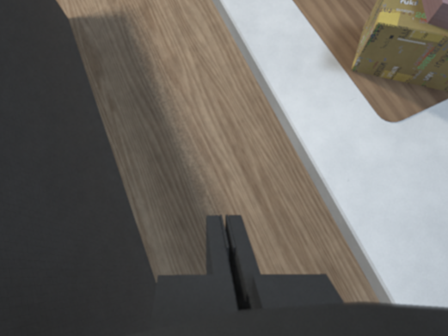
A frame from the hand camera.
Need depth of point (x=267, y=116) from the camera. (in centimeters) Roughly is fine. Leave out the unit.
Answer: 118
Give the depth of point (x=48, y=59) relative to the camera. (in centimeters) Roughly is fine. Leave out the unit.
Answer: 85
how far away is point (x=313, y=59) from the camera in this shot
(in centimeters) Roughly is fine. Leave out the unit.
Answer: 34
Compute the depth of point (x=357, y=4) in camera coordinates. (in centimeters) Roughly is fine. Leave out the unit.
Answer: 35
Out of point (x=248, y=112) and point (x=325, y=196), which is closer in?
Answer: point (x=325, y=196)
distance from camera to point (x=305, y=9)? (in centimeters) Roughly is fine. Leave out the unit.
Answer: 35
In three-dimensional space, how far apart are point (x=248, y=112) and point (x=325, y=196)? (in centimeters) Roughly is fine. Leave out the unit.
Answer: 90
